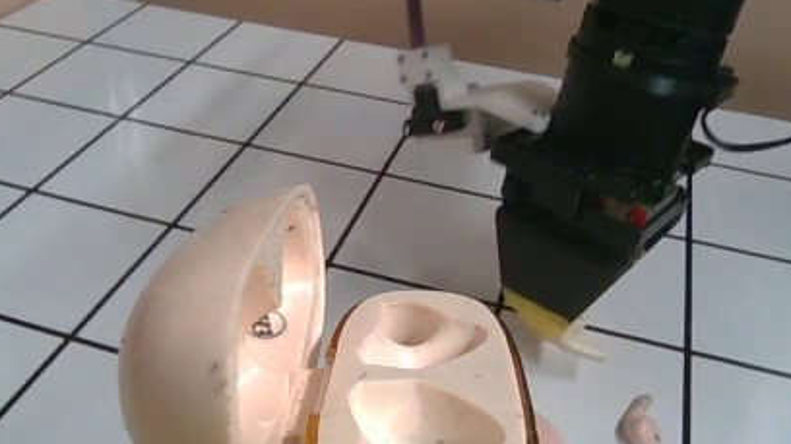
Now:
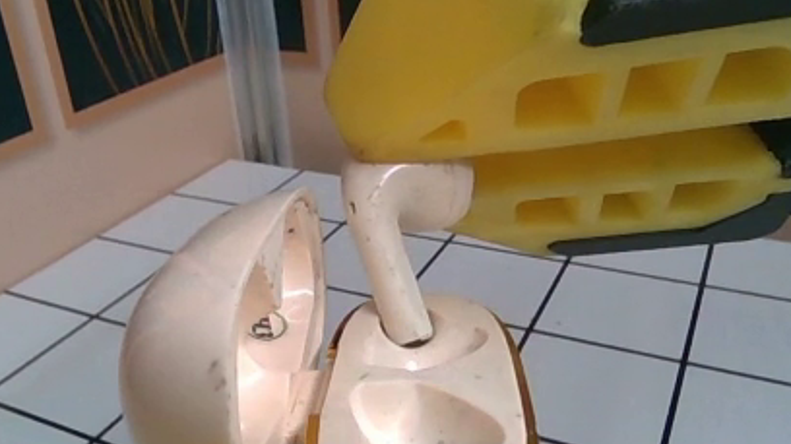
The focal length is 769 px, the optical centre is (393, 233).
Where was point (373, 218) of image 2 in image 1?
moved
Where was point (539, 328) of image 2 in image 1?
[391, 172]
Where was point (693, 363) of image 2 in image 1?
hidden
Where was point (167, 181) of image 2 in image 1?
out of view
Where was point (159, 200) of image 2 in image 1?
out of view
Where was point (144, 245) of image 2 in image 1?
out of view
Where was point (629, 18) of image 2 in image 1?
moved
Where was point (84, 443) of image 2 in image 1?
out of view
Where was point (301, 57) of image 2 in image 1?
out of view
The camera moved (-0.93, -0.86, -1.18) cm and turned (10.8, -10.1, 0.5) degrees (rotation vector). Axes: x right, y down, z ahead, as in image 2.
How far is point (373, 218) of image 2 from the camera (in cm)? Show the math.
Match in image 1: it moved, so can't triangulate
Estimated depth ≈ 9.5 cm
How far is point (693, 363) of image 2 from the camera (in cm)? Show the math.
Match in image 1: hidden, so can't triangulate
Estimated depth ≈ 47.8 cm
